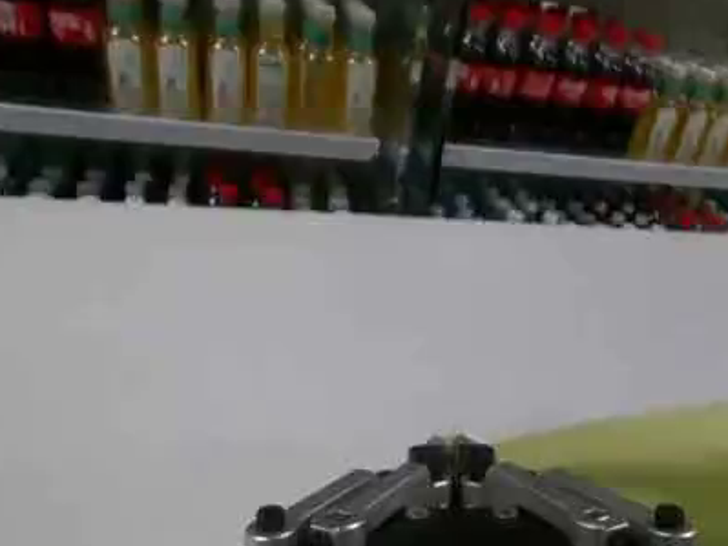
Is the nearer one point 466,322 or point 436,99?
point 466,322

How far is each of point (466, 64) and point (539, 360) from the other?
786 millimetres

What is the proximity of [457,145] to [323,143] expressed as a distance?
9.54 inches

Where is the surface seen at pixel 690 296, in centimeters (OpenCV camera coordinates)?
(29.5, 2.1, 52.0)

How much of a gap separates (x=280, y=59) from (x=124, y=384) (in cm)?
78.3

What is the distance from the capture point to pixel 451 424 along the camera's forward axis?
0.327 metres

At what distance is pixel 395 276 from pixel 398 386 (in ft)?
0.452

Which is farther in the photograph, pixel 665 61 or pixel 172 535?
pixel 665 61

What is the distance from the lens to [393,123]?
3.333ft

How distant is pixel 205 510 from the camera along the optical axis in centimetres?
26.0

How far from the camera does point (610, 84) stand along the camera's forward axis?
1126 mm

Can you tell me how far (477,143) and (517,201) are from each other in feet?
0.760

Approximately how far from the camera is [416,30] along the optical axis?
36.54 inches

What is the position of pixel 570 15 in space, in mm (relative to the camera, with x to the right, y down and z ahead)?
(384, -478, 1113)

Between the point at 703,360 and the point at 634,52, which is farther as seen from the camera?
the point at 634,52

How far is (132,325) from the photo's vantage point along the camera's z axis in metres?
0.374

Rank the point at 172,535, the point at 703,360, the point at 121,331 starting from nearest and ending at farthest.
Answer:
the point at 172,535, the point at 121,331, the point at 703,360

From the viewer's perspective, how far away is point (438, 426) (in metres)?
0.324

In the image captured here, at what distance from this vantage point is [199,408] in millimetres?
317

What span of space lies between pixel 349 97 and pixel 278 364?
77.2 cm

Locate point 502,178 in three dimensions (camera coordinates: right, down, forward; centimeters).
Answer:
(31.5, -21.3, 135.2)

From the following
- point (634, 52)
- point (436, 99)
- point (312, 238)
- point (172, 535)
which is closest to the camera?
point (172, 535)

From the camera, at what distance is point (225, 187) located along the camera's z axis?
109.1cm
